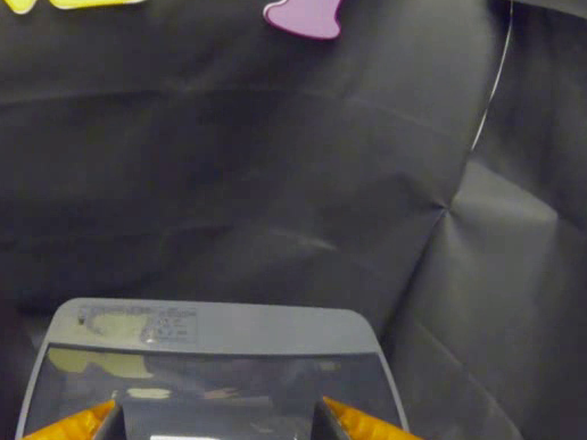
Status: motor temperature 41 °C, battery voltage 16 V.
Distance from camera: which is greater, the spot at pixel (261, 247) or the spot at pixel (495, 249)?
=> spot at pixel (261, 247)
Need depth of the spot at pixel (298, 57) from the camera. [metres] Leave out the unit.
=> 0.57
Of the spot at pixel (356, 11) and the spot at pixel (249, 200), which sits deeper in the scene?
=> spot at pixel (249, 200)
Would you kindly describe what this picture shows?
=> A gripper with orange parts at its fingertips is in front of what looks like a grey top-loading washing machine with a dark lid window, against a creased black sheet with parts of yellow and purple shapes at the top.
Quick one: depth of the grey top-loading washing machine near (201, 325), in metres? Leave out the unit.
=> 0.31
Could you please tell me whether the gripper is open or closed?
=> The gripper is open.
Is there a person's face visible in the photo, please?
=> No, there is no person's face visible.
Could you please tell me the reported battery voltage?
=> The reported battery voltage is 16 V.
